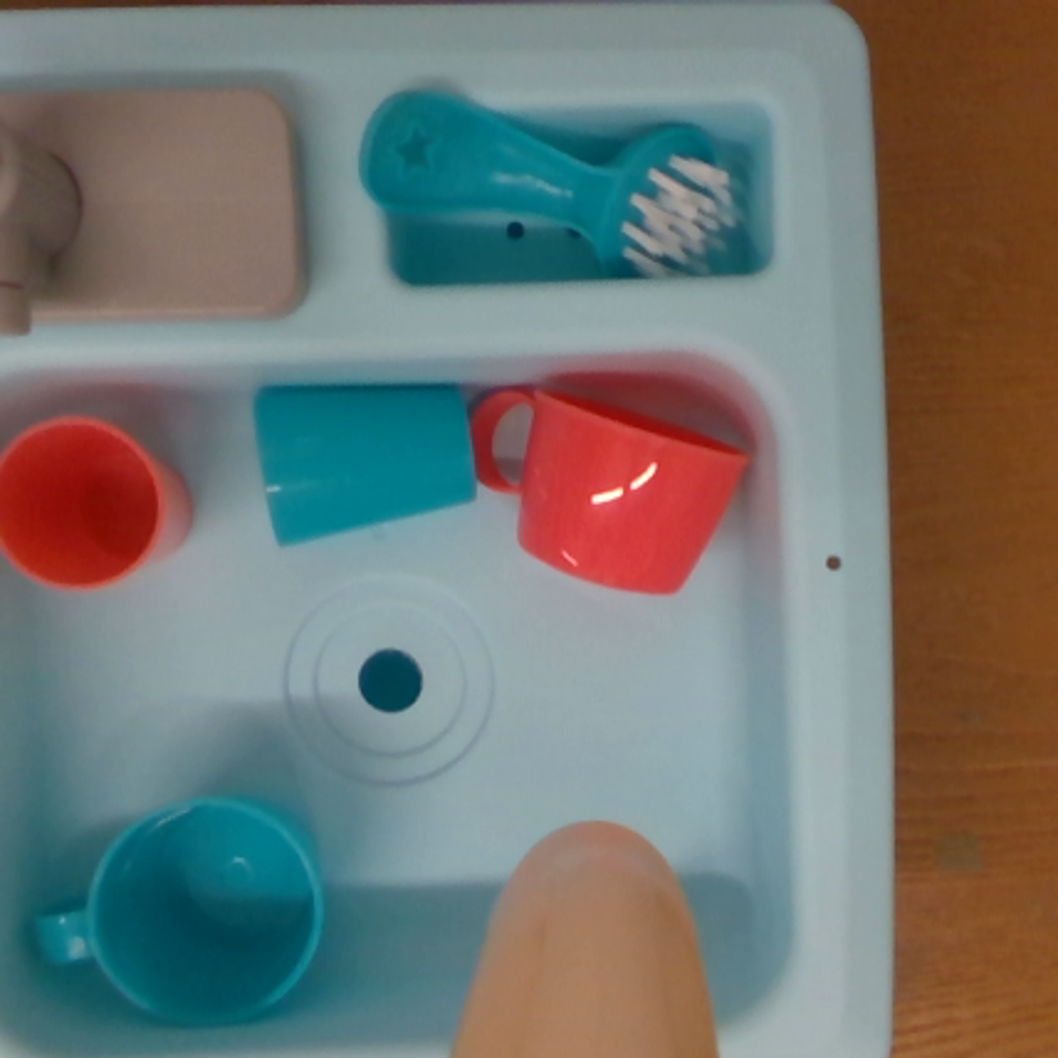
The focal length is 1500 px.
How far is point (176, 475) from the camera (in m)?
0.404
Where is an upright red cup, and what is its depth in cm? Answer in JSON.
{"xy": [80, 500], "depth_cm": 40.8}
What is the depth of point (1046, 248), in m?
0.456
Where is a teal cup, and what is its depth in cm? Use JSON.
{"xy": [364, 461], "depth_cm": 38.5}
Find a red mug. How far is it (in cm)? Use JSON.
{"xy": [624, 485], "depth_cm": 37.2}
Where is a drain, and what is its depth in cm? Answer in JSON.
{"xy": [391, 681], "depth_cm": 42.4}
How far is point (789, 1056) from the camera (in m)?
0.372
